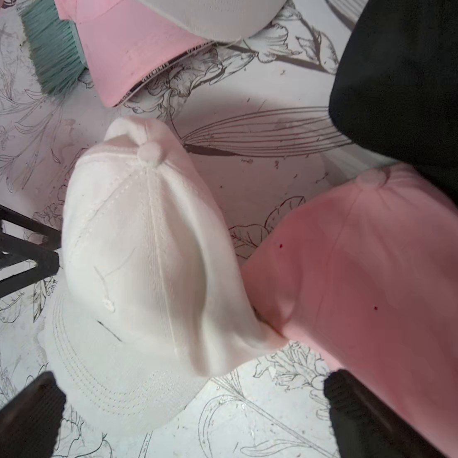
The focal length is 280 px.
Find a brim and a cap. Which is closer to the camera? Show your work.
Brim: at (126, 393), depth ~ 24.4 cm
Cap: at (153, 324), depth ~ 13.1 cm
Compare the depths: 13.1 < 24.4
Answer: cap
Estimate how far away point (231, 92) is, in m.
0.23
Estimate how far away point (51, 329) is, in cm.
29.7
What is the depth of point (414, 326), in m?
0.14
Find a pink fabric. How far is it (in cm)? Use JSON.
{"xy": [377, 278], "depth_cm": 15.8}
